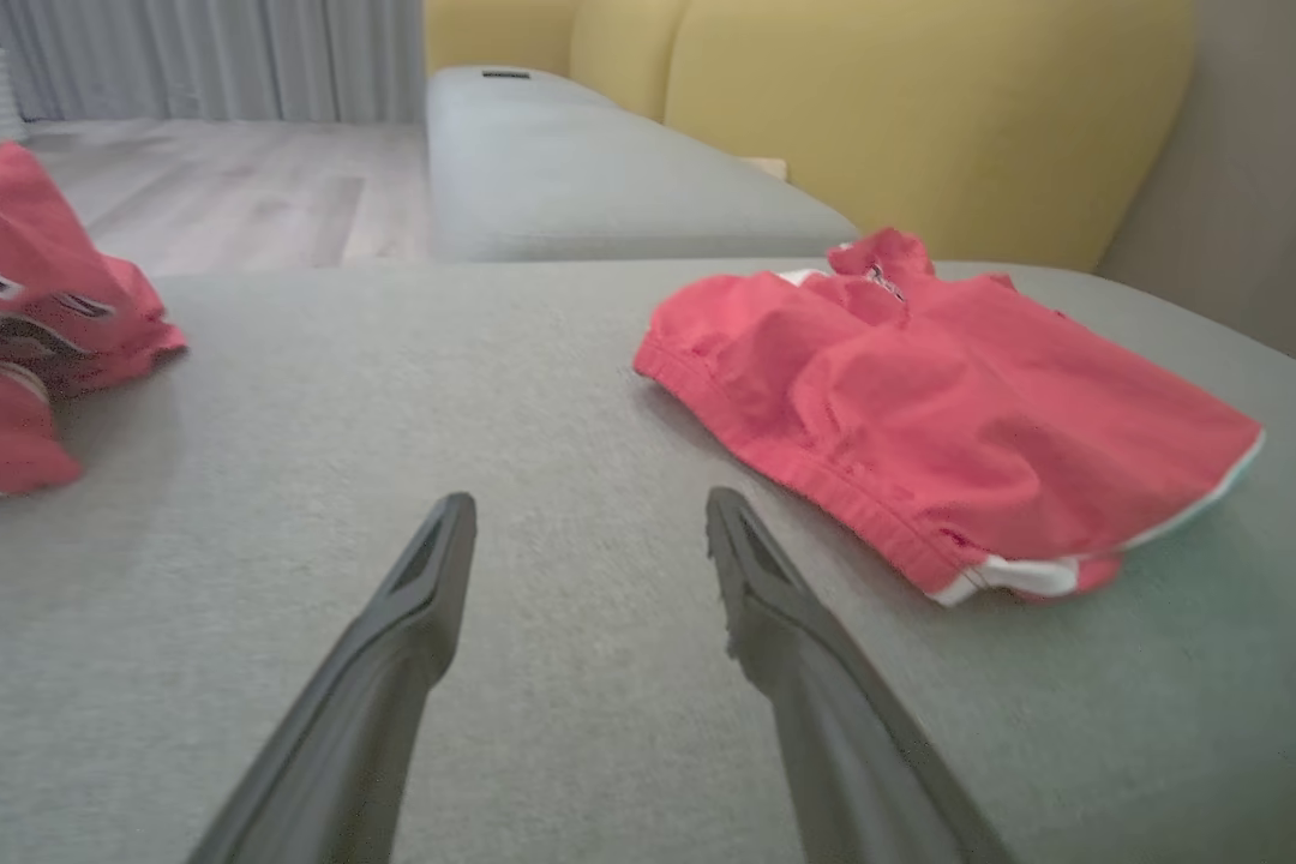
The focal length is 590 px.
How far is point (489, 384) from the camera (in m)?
0.31
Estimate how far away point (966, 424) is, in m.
0.23
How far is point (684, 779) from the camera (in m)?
0.18
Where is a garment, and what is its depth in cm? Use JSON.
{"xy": [934, 397], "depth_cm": 24.2}
